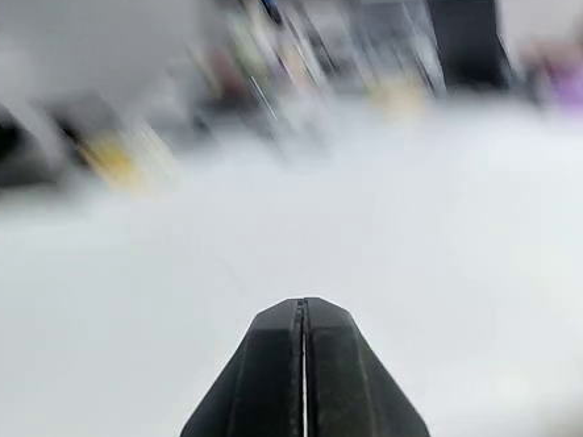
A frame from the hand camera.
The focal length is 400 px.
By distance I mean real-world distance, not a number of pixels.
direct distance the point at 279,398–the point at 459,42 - 105 cm
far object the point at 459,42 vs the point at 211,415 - the point at 459,42
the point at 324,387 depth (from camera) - 6 cm
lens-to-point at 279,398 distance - 6 cm
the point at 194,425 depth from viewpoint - 6 cm
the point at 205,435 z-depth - 6 cm
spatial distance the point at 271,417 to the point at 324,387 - 1 cm
